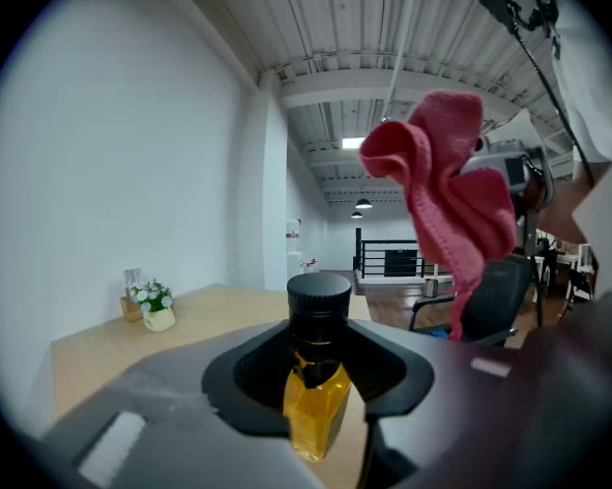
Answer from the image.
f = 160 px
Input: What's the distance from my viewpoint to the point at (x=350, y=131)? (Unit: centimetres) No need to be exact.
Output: Somewhere near 232 centimetres.
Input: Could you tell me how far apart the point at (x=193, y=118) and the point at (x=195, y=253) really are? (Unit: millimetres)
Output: That's roughly 867 millimetres.
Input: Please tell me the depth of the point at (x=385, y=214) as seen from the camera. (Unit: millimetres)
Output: Its depth is about 4226 millimetres.
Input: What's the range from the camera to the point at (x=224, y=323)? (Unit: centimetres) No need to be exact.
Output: It's 53 centimetres away.
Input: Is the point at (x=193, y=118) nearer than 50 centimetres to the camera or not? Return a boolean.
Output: false
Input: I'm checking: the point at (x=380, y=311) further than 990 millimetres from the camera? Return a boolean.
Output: true
